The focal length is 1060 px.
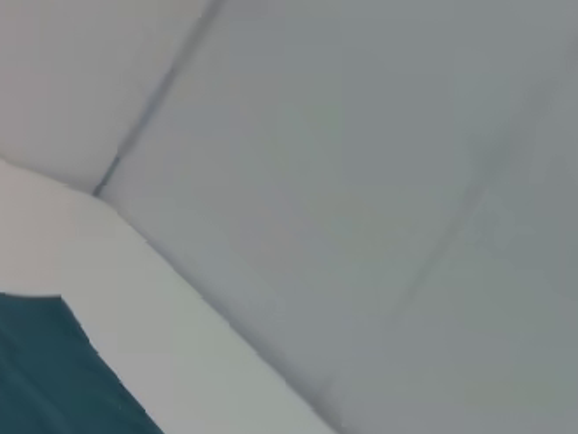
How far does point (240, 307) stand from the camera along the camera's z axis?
1054 mm

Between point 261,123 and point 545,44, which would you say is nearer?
point 545,44

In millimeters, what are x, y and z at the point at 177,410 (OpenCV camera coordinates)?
(-80, 139, 760)

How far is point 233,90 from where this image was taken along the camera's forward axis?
1.10 metres

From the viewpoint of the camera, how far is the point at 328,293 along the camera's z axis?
99.8 cm

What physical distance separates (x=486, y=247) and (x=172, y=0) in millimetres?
421

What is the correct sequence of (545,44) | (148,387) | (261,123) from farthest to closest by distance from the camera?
(261,123) > (545,44) > (148,387)

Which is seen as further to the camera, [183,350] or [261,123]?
[261,123]

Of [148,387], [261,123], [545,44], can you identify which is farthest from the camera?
[261,123]

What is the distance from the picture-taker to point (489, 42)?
0.95 m

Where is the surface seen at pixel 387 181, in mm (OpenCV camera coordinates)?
(91, -33, 983)

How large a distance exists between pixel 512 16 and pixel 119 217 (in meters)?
0.47

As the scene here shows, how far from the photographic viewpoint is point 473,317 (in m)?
0.91

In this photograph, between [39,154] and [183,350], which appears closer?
[183,350]

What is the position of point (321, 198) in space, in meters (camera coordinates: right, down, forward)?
(0.031, -0.018, 1.022)

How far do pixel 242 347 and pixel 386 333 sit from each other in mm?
140

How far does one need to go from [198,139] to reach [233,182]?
70 mm

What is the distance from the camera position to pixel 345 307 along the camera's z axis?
38.79 inches

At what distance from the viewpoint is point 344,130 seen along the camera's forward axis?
1021 millimetres

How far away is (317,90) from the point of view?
3.432ft

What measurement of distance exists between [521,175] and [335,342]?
0.756ft

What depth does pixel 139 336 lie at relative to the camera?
33.56 inches

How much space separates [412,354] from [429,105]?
0.23 meters
